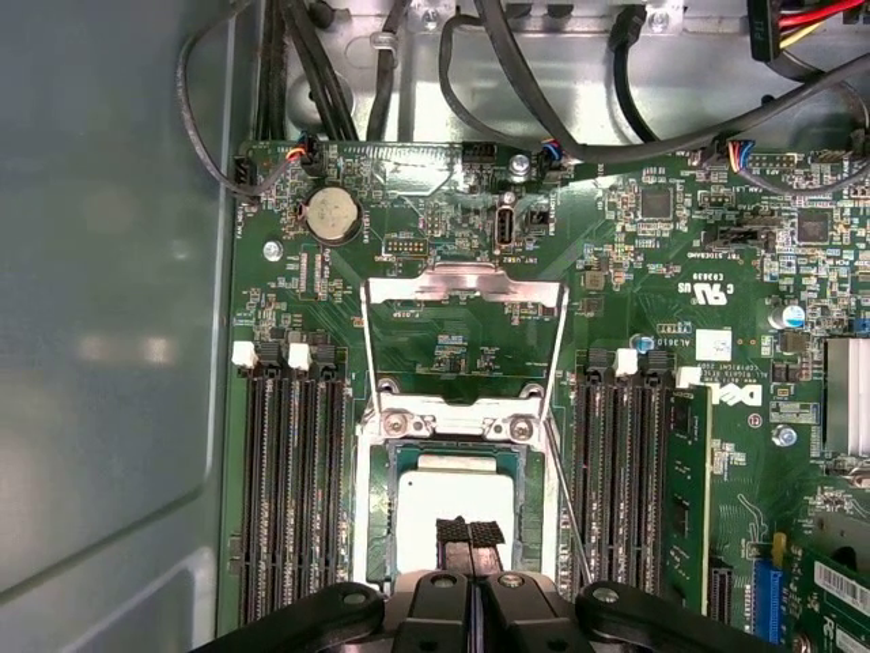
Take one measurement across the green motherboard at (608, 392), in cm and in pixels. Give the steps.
Real size ≈ 22.5 cm
Opposite edges: (229, 385), (829, 397)
Size in pixels = √((829 - 229)² + (397 - 385)²) = 600 px
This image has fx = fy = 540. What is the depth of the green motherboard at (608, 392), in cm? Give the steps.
Depth = focal length · real size / size in pixels = 540 · 22.5 / 600 = 20.2 cm
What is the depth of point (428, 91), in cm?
22.3
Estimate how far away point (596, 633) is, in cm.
9.9
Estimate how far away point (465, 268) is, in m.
0.202
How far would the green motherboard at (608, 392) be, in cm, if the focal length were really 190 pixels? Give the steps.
Depth = focal length · real size / size in pixels = 190 · 22.5 / 600 = 7.1 cm
